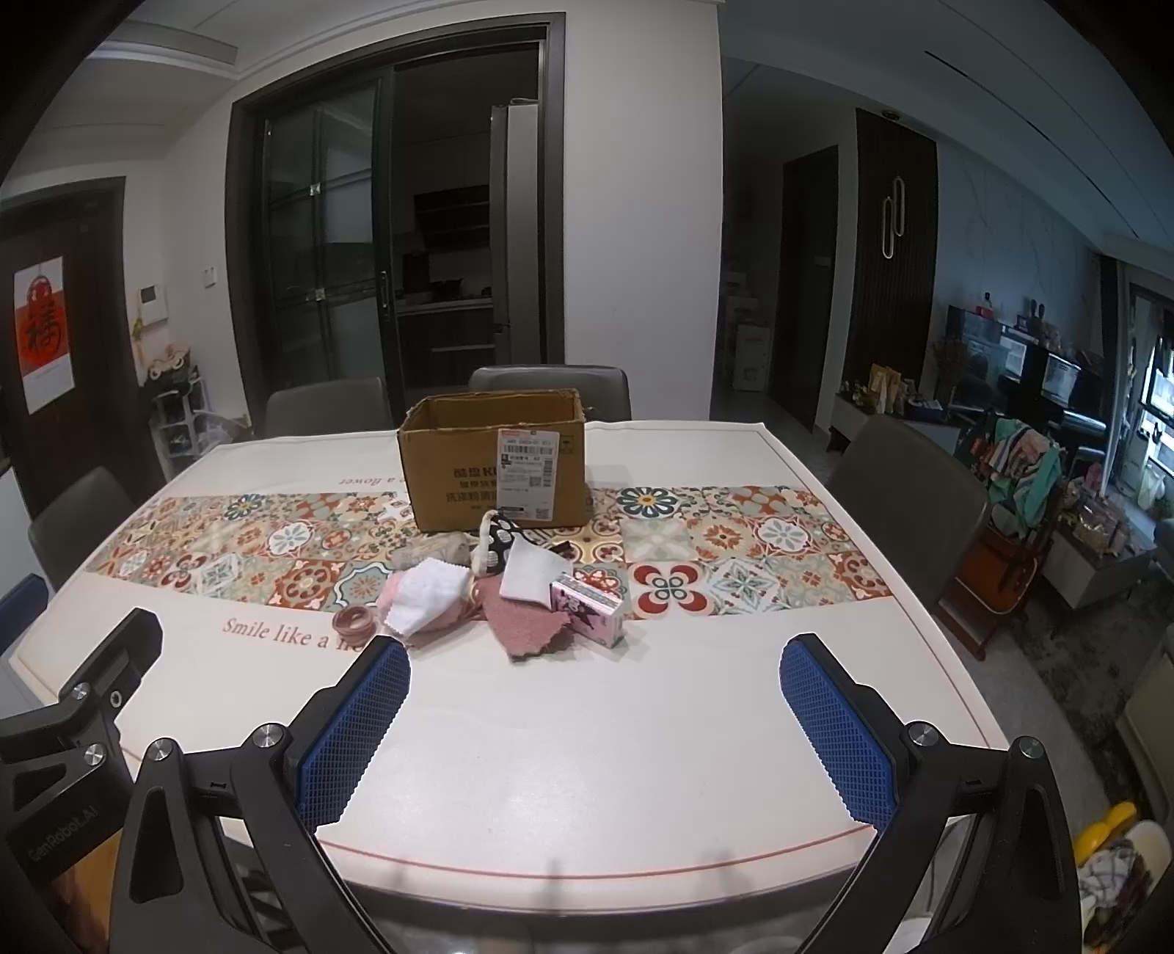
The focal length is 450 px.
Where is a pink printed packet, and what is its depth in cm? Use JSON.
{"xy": [589, 606], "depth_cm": 40.8}
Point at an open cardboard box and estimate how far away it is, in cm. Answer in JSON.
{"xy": [492, 469], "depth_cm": 55.0}
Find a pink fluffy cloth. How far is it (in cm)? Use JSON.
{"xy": [530, 629], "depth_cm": 42.5}
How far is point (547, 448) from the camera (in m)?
0.542
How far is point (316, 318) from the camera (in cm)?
163.2
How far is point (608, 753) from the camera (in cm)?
32.7
